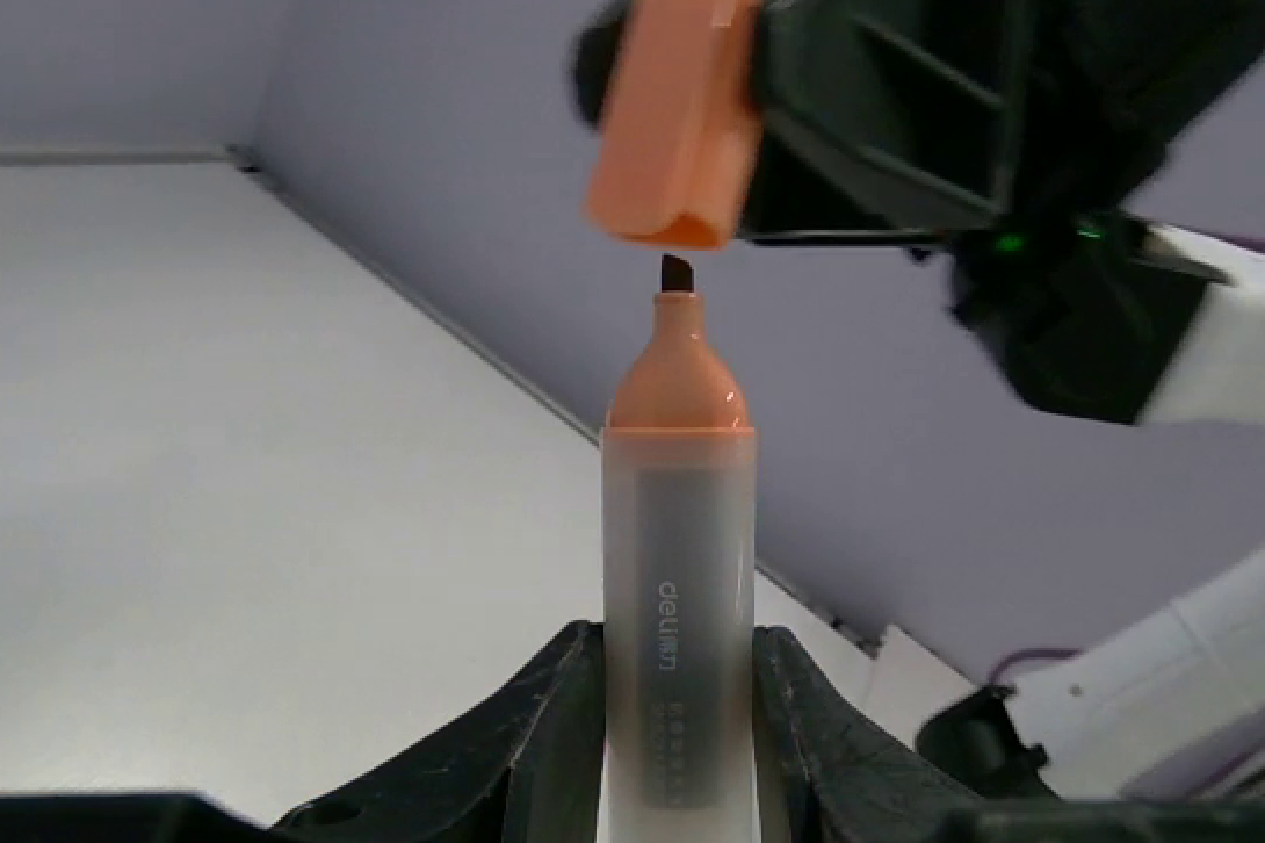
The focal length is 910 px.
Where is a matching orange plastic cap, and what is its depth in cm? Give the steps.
Position in the image: (674, 110)
Endpoints: (604, 95), (759, 123)
Apparent size = √((759 - 604)² + (123 - 95)²) = 158 px
True size ≈ 2.4 cm
Distance = focal length · true size / apparent size = 910 · 2.4 / 158 = 13.8 cm
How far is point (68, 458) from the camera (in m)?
0.458
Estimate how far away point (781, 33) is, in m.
0.131
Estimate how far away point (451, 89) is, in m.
0.754
